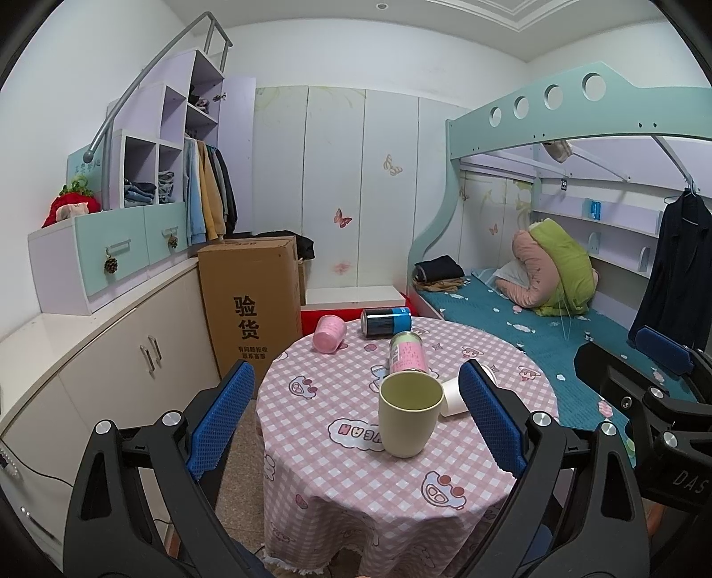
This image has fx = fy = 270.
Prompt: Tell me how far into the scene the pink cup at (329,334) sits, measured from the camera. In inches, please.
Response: The camera is 22.1 inches from the pink cup at (329,334).

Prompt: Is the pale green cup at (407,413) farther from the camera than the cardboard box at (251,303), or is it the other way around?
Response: I think the cardboard box.

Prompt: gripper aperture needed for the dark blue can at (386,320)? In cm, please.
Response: I'd estimate 6.9 centimeters.

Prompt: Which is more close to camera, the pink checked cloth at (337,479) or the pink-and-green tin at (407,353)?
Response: Looks like the pink checked cloth.

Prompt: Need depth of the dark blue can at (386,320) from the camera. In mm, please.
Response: It's 620 millimeters away.

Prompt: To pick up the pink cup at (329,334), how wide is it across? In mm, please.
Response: roughly 64 millimeters

